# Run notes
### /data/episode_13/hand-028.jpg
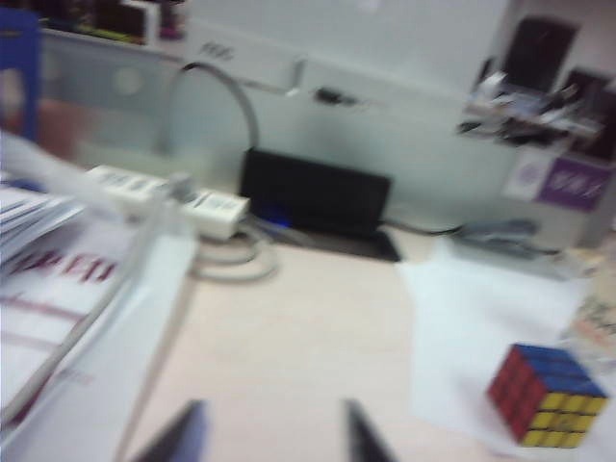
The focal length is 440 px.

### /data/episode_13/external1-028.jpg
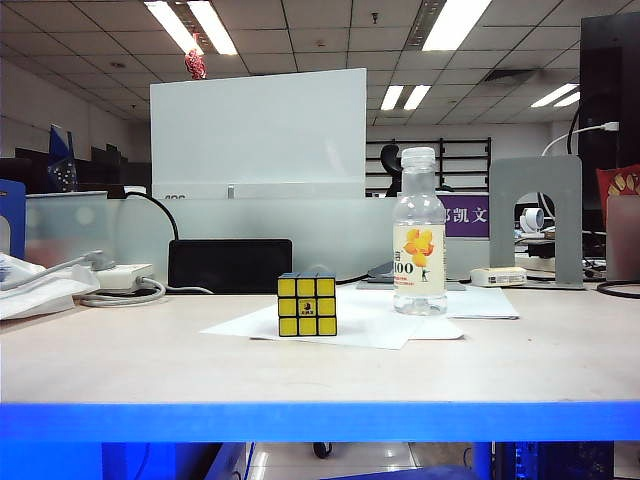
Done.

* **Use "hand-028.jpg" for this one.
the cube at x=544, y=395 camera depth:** 335 millimeters
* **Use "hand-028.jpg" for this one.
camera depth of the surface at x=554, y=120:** 4126 millimeters
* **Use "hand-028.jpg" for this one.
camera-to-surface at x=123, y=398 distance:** 288 millimeters
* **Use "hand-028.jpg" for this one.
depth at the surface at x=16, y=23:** 508 millimeters
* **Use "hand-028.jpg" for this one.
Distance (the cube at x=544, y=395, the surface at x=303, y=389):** 185 millimeters
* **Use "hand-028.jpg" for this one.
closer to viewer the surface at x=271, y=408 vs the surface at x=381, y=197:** The surface at x=271, y=408
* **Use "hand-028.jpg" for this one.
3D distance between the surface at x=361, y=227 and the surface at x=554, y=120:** 4190 millimeters
